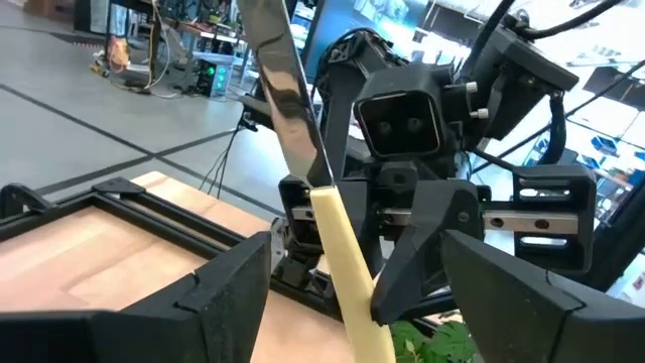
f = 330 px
closer to camera: pixel 304,282 or pixel 352,306?
Answer:
Pixel 352,306.
How far are pixel 367,206 and pixel 303,229 from each other?
Answer:
8.0 cm.
Between pixel 292,225 and pixel 367,206, what's closest to the camera?
Answer:
Pixel 367,206.
Estimate the camera's range to pixel 500,331.
Answer:
7.6 cm.
Along the viewing direction, how far away is pixel 496,76?
Answer:
21.8 cm.
Depth of pixel 303,229 from the viewer?
Answer:
24.9 cm.
distance from pixel 496,76 to pixel 292,225?
Answer:
17.7 cm.
